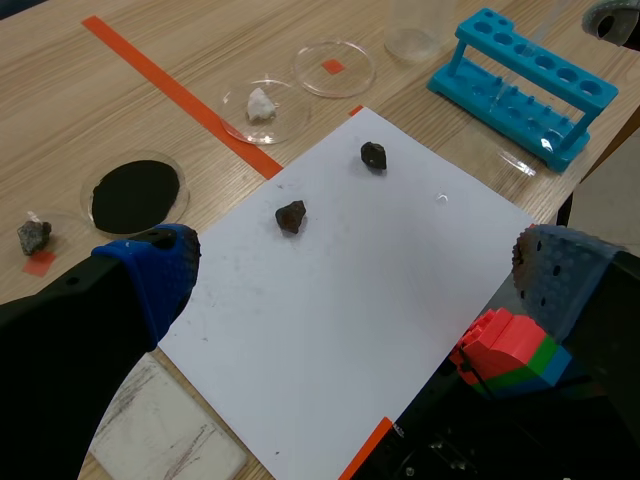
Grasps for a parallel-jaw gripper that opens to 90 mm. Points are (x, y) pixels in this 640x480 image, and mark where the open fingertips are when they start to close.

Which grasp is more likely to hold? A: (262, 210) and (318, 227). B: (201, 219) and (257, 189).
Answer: A

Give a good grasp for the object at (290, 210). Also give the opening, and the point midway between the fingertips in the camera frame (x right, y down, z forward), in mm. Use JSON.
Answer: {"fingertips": [[263, 219], [318, 216]], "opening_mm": 46, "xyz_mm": [-28, -25, 336]}

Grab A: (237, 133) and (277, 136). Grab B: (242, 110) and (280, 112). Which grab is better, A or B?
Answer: B

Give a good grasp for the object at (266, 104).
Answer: [[237, 108], [284, 108]]

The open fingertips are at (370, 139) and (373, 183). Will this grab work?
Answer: Yes

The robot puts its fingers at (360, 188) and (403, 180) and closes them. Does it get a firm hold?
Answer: No

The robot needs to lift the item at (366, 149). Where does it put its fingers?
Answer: [[348, 155], [398, 166]]

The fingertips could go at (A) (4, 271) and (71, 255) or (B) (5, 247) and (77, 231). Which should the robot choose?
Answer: B

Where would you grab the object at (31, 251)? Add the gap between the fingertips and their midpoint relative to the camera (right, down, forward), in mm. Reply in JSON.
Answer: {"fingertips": [[14, 248], [68, 237]], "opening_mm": 41, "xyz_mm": [-226, -3, 312]}

